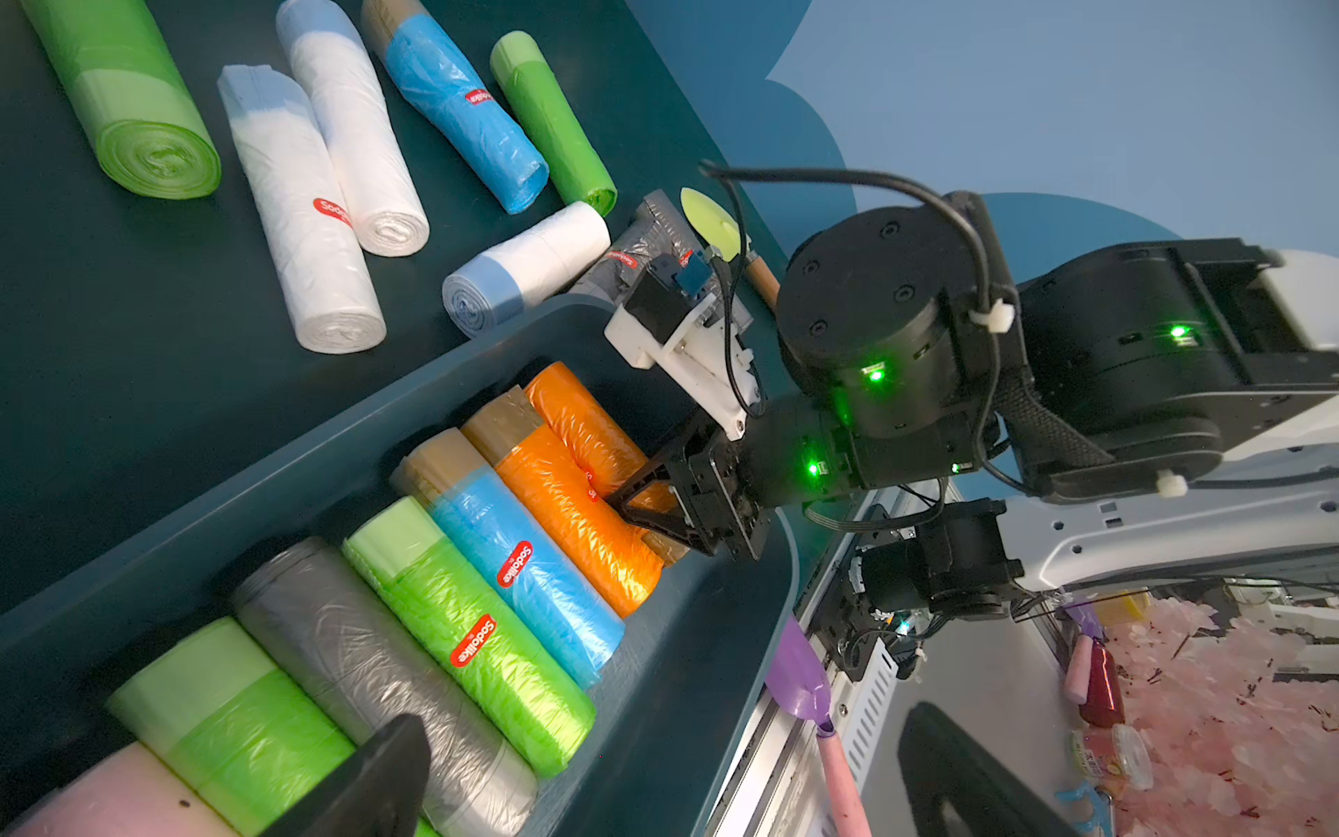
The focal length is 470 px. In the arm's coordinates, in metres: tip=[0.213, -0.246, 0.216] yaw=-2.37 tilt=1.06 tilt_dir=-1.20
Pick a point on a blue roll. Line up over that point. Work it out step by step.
Blue roll: pixel (476, 510)
Spot straight below the gripper: (462, 704)
Gap right in the image ≈ -0.010 m, after correcting for the viewing angle (in raw pixels, the point is right of the landing spot)
Gap up in the image ≈ 0.084 m
Image right, in the arm's axes = (cos(yaw), sin(yaw)) = (cos(-2.37), sin(-2.37)) = (-0.717, -0.697)
Image up, in the arm's axes = (-sin(yaw), cos(yaw)) = (0.697, -0.717)
Move = gap right × image right + gap up × image up = -0.010 × (-0.717, -0.697) + 0.084 × (0.697, -0.717) = (0.066, -0.053) m
Goal = tip + move = (0.213, -0.246) + (0.066, -0.053) = (0.279, -0.299) m
Distance to move = √(0.066² + (-0.053)²) = 0.085 m
Lined up before moving (within 0.02 m)? 0.085 ≥ 0.02, so no
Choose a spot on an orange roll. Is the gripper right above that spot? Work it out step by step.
Orange roll: pixel (523, 448)
Spot straight below the gripper: (462, 704)
Gap right in the image ≈ 0.010 m
Gap up in the image ≈ 0.123 m
Image right, in the arm's axes = (cos(yaw), sin(yaw)) = (cos(-2.37), sin(-2.37)) = (-0.717, -0.697)
Image up, in the arm's axes = (-sin(yaw), cos(yaw)) = (0.697, -0.717)
Move = gap right × image right + gap up × image up = 0.010 × (-0.717, -0.697) + 0.123 × (0.697, -0.717) = (0.079, -0.095) m
Goal = tip + move = (0.213, -0.246) + (0.079, -0.095) = (0.292, -0.341) m
Distance to move = √(0.079² + (-0.095)²) = 0.124 m
Lined up (within 0.02 m)? 0.124 ≥ 0.02, so no
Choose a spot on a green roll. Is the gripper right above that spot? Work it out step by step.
Green roll: pixel (402, 553)
Spot straight below the gripper: (462, 704)
Gap right in the image ≈ -0.040 m
Gap up in the image ≈ 0.060 m
Image right, in the arm's axes = (cos(yaw), sin(yaw)) = (cos(-2.37), sin(-2.37)) = (-0.717, -0.697)
Image up, in the arm's axes = (-sin(yaw), cos(yaw)) = (0.697, -0.717)
Move = gap right × image right + gap up × image up = -0.040 × (-0.717, -0.697) + 0.060 × (0.697, -0.717) = (0.070, -0.015) m
Goal = tip + move = (0.213, -0.246) + (0.070, -0.015) = (0.283, -0.261) m
Distance to move = √(0.070² + (-0.015)²) = 0.072 m
Lined up (within 0.02 m)? 0.072 ≥ 0.02, so no
